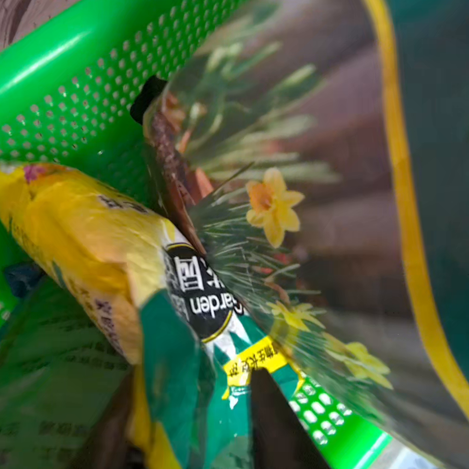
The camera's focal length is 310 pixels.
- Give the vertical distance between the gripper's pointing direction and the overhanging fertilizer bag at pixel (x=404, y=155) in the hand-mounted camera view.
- up: 7.0 centimeters
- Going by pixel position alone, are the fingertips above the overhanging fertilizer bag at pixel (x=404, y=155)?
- no
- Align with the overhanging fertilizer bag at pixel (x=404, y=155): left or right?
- right
